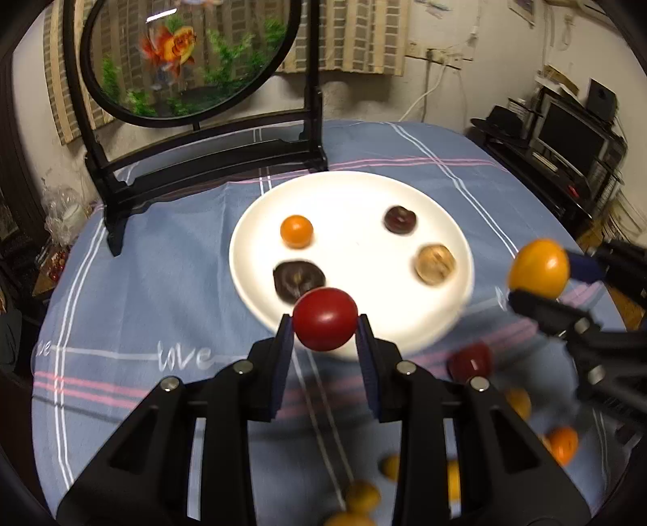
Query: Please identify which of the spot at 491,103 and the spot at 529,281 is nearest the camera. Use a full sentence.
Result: Comparing the spot at 491,103 and the spot at 529,281, the smaller distance from the camera belongs to the spot at 529,281.
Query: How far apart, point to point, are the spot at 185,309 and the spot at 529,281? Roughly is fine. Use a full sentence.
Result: The distance of the spot at 185,309 from the spot at 529,281 is about 28 centimeters.
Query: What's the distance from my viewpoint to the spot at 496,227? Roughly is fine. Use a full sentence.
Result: The camera is separated from the spot at 496,227 by 30 centimeters.
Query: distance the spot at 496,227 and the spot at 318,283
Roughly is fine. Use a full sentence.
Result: The 3D distance between the spot at 496,227 and the spot at 318,283 comes to 28 centimeters.
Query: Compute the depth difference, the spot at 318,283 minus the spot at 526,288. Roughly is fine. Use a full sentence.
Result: The additional distance from the camera to the spot at 318,283, beyond the spot at 526,288, is 12 centimeters.
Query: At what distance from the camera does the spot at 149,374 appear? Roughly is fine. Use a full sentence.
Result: The photo places the spot at 149,374 at a depth of 17 centimeters.
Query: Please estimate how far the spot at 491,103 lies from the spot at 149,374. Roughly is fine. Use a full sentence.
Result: The 3D distance between the spot at 491,103 and the spot at 149,374 comes to 165 centimeters.
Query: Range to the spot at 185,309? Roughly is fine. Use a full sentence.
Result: The distance from the camera to the spot at 185,309 is 22 centimeters.
